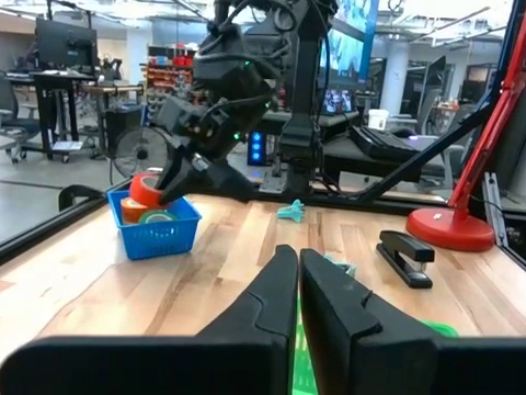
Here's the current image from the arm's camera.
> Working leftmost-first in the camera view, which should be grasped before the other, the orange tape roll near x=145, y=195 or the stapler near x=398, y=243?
the orange tape roll
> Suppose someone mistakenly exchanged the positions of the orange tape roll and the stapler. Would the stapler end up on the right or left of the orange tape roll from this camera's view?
left
